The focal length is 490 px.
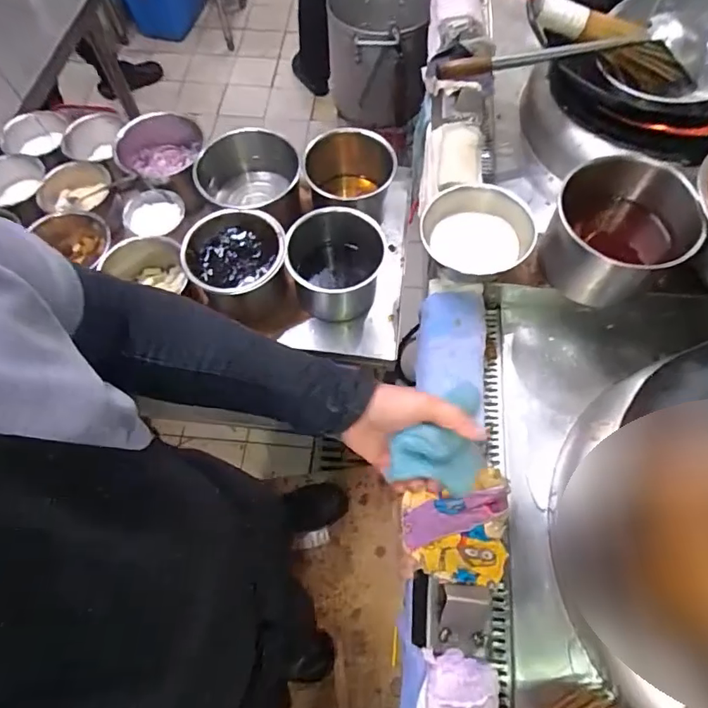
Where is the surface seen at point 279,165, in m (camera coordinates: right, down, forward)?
(-0.136, -0.343, 0.887)

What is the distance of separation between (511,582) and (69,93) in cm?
251.1

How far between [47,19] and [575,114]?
4.110 feet

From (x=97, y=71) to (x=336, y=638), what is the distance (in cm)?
235.2

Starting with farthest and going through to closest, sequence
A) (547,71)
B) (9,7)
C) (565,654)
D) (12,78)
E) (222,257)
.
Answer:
(12,78), (9,7), (547,71), (222,257), (565,654)

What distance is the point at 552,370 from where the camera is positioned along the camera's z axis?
0.78 m

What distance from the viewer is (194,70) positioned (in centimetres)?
235.7

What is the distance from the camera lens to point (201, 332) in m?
0.44

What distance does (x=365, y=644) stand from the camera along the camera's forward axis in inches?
50.09

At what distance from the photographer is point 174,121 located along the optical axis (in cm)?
89.3

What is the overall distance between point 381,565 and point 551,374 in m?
0.80

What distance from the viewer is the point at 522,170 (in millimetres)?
981

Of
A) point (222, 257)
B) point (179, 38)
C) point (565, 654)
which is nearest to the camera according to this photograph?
point (565, 654)

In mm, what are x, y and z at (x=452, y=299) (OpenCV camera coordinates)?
(156, -86, 777)

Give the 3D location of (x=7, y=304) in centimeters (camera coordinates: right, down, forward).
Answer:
(-16.9, -2.4, 23.8)

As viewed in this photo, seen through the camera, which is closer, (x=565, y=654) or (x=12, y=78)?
(x=565, y=654)

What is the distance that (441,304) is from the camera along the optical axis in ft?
2.53

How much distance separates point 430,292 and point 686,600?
511 mm

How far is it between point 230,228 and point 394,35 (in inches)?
35.68

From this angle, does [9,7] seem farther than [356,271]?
Yes

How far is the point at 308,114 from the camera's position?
239.8 cm

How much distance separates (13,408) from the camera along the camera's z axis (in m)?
0.22

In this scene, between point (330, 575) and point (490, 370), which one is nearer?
point (490, 370)
